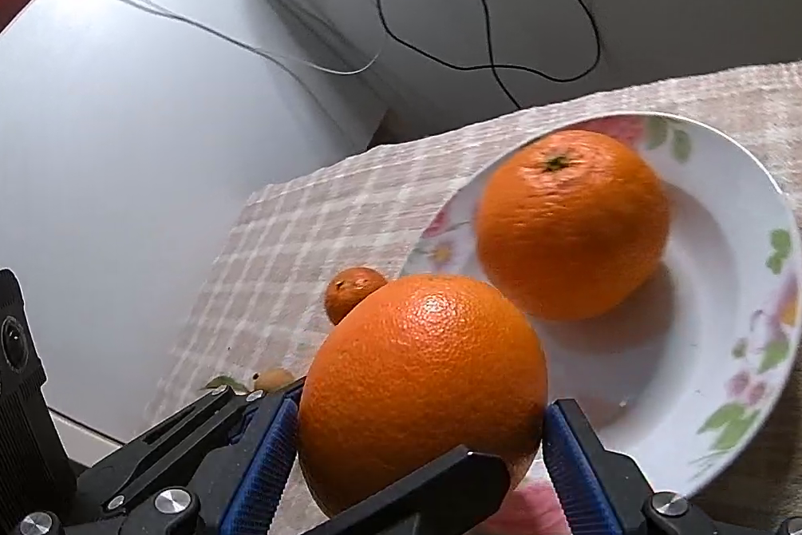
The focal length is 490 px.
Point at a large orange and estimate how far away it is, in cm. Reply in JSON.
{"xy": [436, 365], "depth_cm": 10.5}
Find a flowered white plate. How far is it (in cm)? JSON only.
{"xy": [680, 375], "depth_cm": 14.9}
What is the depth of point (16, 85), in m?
0.38
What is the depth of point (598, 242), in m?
0.15
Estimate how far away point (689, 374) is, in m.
0.15
